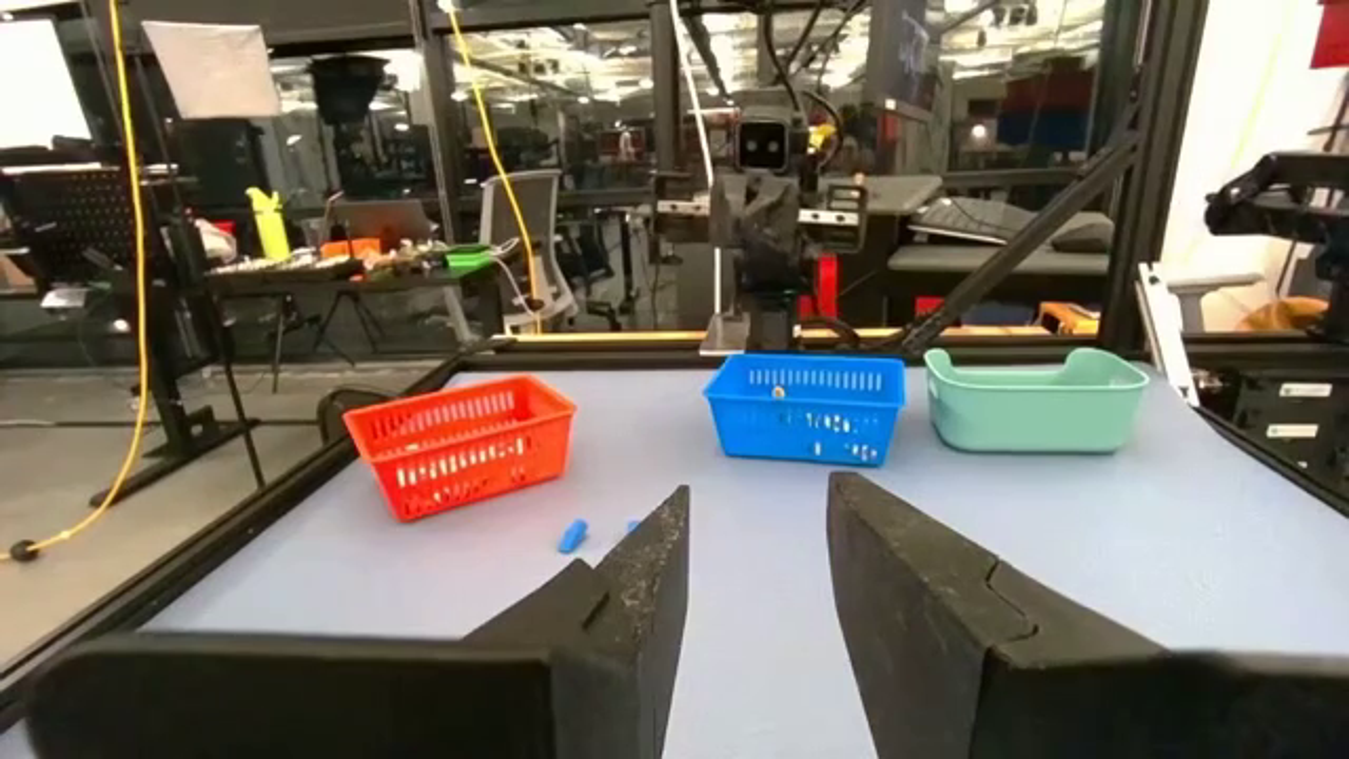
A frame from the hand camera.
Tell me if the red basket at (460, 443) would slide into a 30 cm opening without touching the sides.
yes
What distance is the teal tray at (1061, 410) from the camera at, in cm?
48.0 cm
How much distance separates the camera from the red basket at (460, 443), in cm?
47.5 cm
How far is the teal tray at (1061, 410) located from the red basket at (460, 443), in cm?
42.3 cm
